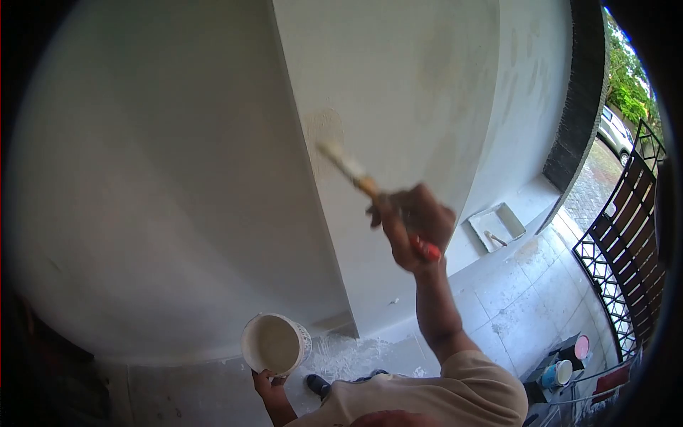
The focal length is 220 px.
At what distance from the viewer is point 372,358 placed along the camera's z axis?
1.29 meters

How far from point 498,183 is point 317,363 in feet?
5.94

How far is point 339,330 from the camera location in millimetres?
1496

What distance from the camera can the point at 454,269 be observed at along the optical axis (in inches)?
44.54

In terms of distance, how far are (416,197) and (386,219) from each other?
0.03 m

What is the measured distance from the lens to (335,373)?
4.075ft

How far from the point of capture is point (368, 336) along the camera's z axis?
4.649 ft

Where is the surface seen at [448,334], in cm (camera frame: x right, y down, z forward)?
(18.0, 19.9, 28.7)

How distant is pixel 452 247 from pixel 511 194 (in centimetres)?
77.3

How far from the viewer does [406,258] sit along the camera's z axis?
0.20m

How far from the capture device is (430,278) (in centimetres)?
23.6

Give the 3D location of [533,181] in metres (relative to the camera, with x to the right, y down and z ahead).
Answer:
(1.768, -0.288, 1.378)

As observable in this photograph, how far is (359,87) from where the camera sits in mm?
255

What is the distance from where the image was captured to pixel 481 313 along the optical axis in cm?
134.9

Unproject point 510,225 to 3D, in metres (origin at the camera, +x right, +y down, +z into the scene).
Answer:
(1.169, 0.087, 1.152)
